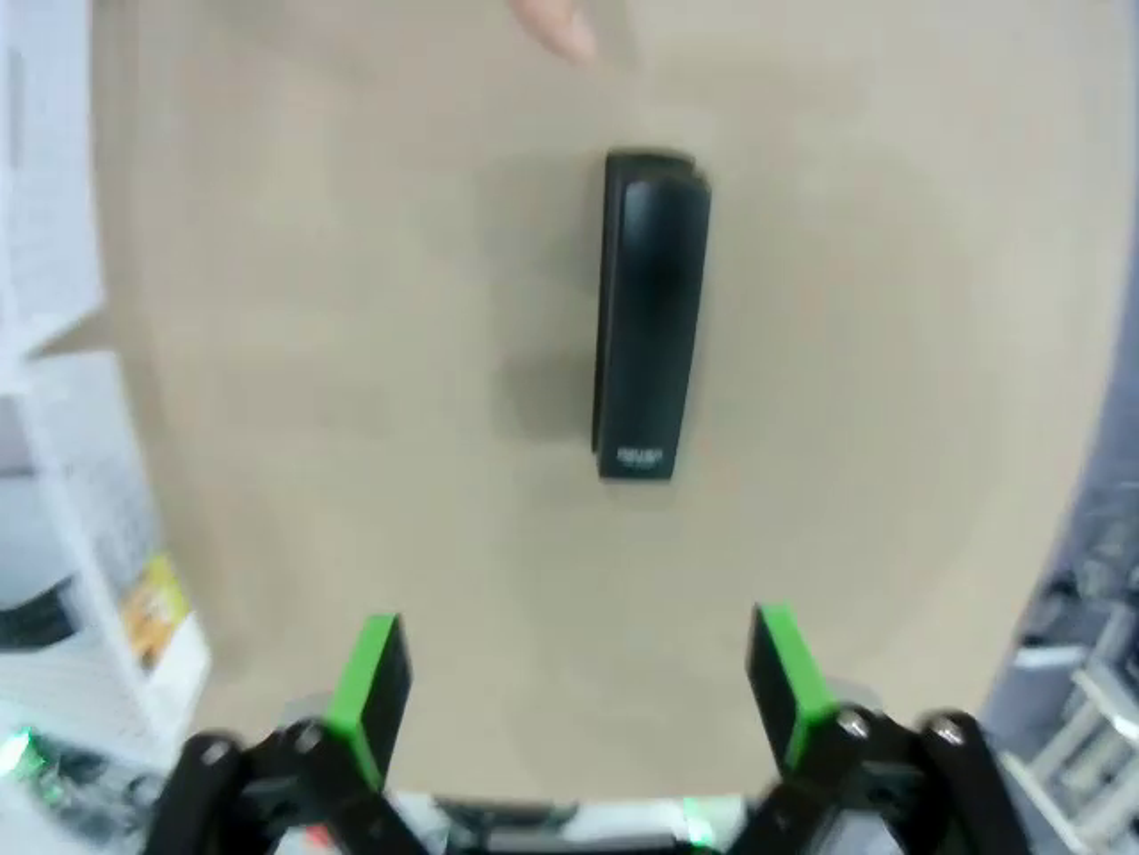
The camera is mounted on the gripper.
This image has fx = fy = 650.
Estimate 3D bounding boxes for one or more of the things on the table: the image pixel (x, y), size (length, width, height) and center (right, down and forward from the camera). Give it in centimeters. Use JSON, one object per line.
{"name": "black stapler", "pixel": [657, 203], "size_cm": [11.6, 3.1, 5.5], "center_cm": [2.5, -3.8, 22.2]}

